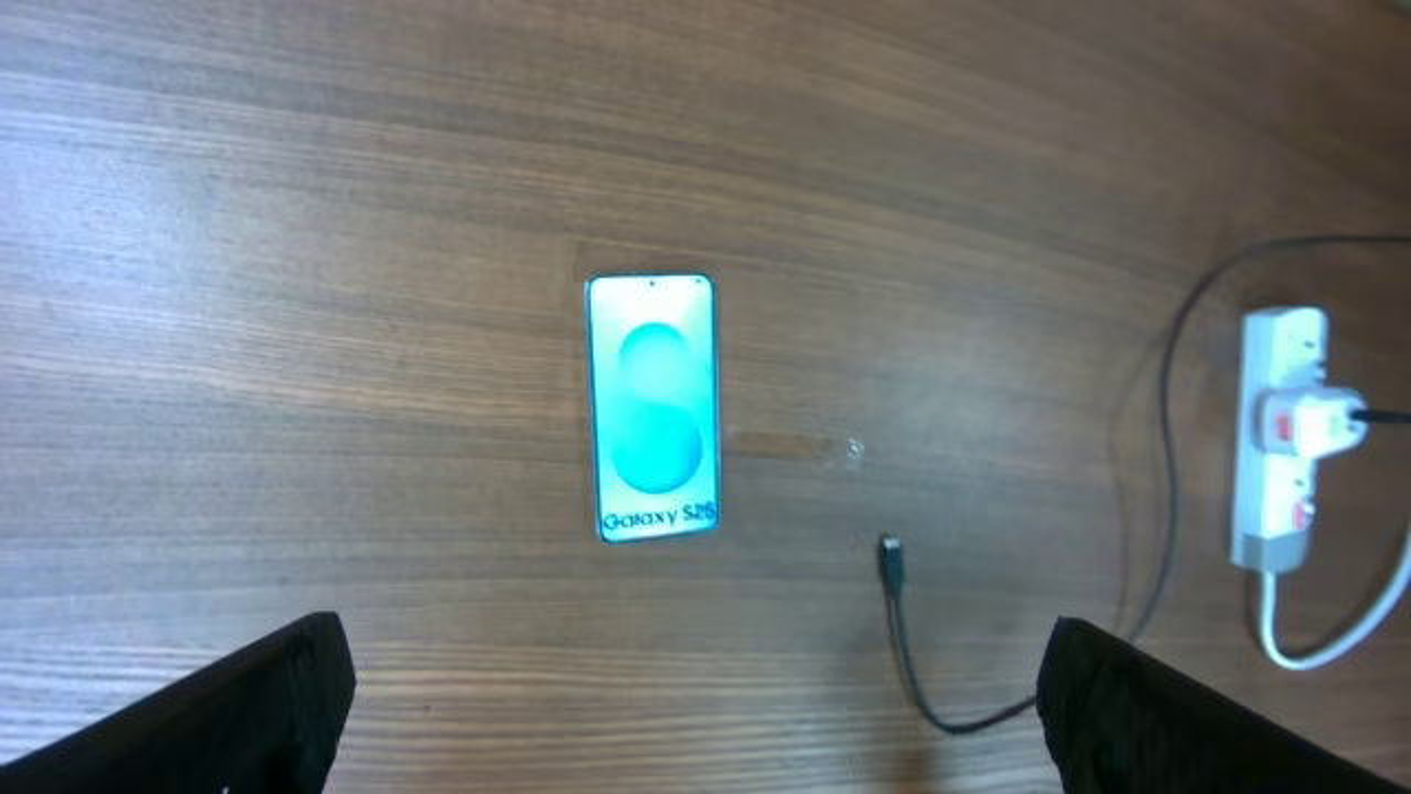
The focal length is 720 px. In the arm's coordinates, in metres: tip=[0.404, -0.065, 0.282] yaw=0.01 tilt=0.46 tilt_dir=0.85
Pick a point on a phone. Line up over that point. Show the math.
Phone: at (653, 378)
Going straight down, the gripper lands at: (525, 398)
Error right in the image ≈ 0.067 m
Error up in the image ≈ 0.010 m
Image right, in the arm's axes = (cos(yaw), sin(yaw)) = (cos(0.01), sin(0.01)) = (1.000, 0.010)
Image up, in the arm's axes = (-sin(yaw), cos(yaw)) = (-0.010, 1.000)
Move = error right × image right + error up × image up = 0.067 × (1.000, 0.010) + 0.010 × (-0.010, 1.000) = (0.067, 0.011) m
Target = tip + move = (0.404, -0.065) + (0.067, 0.011) = (0.471, -0.054) m
Length of the move = √(0.067² + 0.011²) = 0.068 m
Already lined up (within 0.02 m)? 0.068 ≥ 0.02, so no
